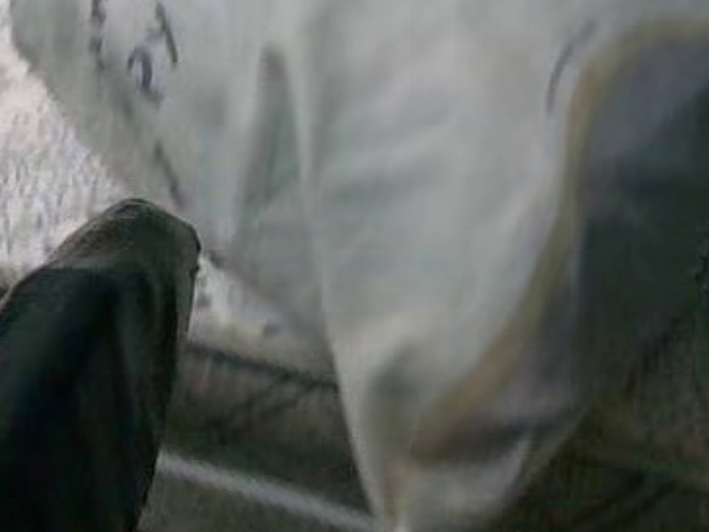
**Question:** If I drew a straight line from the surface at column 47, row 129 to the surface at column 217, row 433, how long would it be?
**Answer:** 7.0 inches

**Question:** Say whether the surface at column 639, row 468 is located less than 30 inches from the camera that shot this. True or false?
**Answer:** true

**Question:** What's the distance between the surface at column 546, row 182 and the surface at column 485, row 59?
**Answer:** 1.7 inches

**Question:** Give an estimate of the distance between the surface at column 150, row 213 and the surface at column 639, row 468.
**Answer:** 9.8 inches

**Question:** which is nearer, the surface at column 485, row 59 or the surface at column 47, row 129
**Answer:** the surface at column 485, row 59

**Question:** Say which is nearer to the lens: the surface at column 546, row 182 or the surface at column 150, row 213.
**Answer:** the surface at column 150, row 213

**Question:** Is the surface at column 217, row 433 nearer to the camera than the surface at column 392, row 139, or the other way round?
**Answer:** the surface at column 392, row 139

